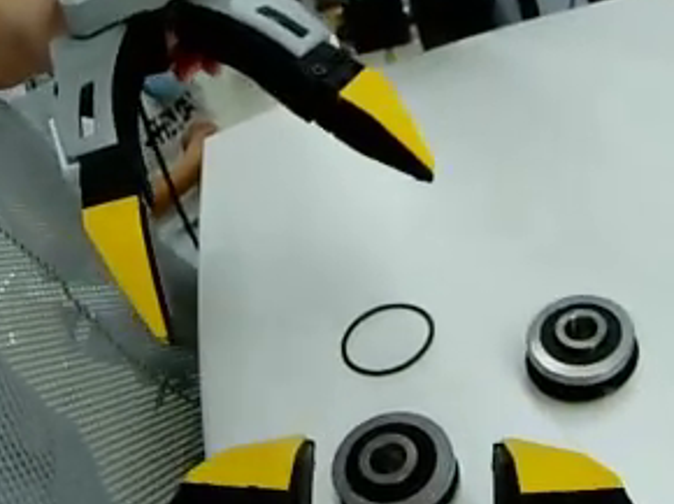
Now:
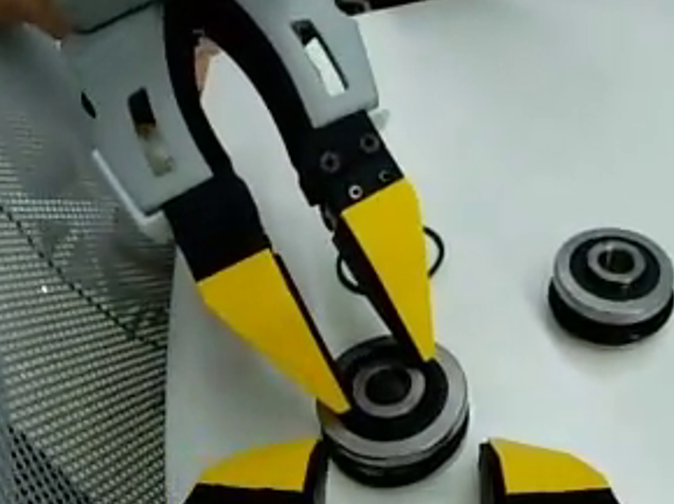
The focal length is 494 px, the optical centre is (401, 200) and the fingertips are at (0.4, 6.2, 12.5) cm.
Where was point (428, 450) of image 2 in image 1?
out of view
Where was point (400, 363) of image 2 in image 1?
[397, 438]
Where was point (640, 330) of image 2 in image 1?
[610, 384]
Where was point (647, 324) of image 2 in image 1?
[615, 378]
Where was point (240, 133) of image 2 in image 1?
[237, 210]
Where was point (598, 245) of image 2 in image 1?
[564, 315]
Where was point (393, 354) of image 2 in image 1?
[392, 430]
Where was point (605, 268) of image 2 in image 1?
[571, 336]
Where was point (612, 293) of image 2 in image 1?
[579, 359]
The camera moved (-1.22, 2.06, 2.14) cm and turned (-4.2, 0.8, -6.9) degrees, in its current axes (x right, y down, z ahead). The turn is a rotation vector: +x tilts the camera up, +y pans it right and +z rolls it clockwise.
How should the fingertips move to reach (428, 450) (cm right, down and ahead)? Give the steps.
Match in image 1: out of view, so can't triangulate
Estimated depth ≈ 11.3 cm
Right of the camera ≈ 0.7 cm
Down from the camera ≈ 6.3 cm
Offset = (right, down, depth) - fingertips = (0.7, 6.3, 11.3) - (0.4, 6.2, 12.5) = (0.3, 0.1, -1.2) cm
Between the fingers? yes
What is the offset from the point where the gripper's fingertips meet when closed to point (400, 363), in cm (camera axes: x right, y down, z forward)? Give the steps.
Match in image 1: (397, 438)
Lens distortion: too large to triangulate
Estimated depth ≈ 13.2 cm
Right of the camera = (x - centre x) × depth / focal length = (400 - 401) × 13.2 / 494 = 0.0 cm
Down from the camera = (y - centre y) × depth / focal length = (363 - 200) × 13.2 / 494 = 4.4 cm
Offset = (right, down, depth) - fingertips = (0.0, 4.4, 13.2) - (0.4, 6.2, 12.5) = (-0.4, -1.8, 0.7) cm
Between the fingers? maybe
